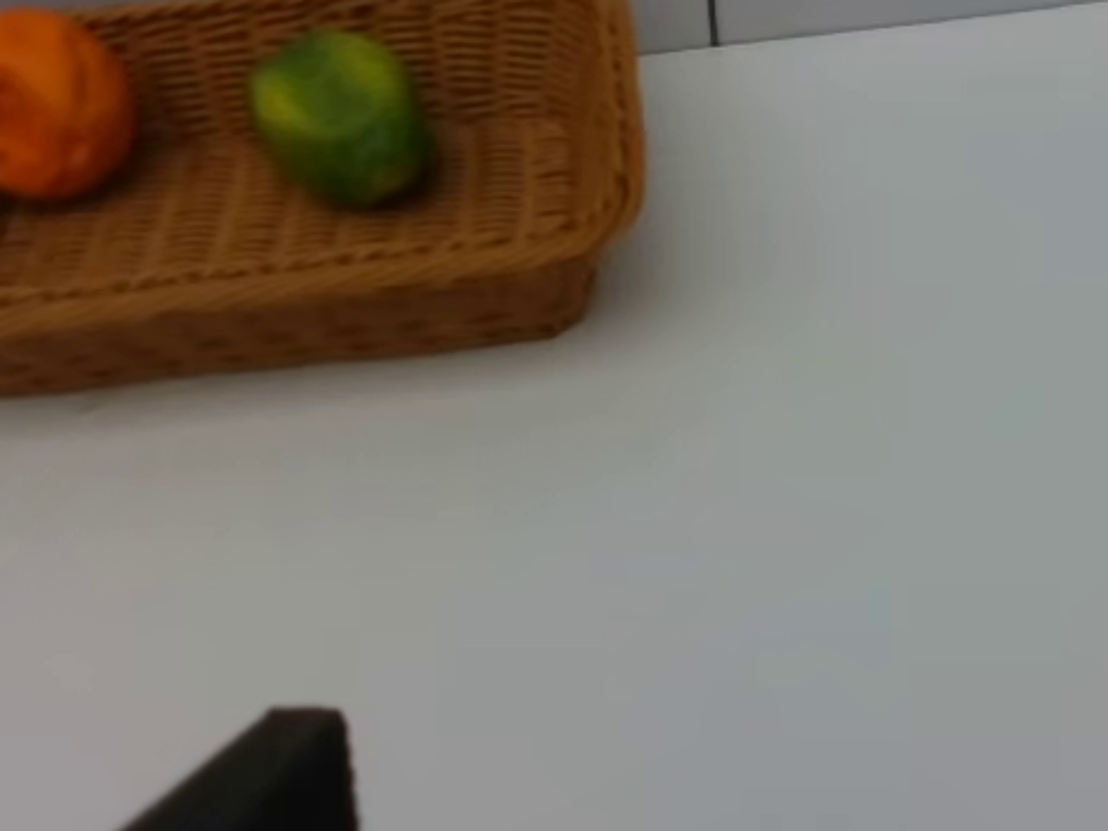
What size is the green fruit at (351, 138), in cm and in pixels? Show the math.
Physical size ≈ 6.9 cm
Endpoints: (301, 38), (382, 201)
Size in pixels = √((382 − 301)² + (201 − 38)²) = 182 px
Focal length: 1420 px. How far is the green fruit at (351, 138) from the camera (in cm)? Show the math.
Distance from the camera = focal length × physical size / size in pixels = 1420 × 6.9 / 182 = 53.8 cm
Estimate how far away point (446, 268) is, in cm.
47.8
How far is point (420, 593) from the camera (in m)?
0.464
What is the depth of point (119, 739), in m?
0.436
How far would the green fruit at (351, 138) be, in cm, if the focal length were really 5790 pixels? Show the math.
Distance from the camera = focal length × physical size / size in pixels = 5790 × 6.9 / 182 = 219.5 cm
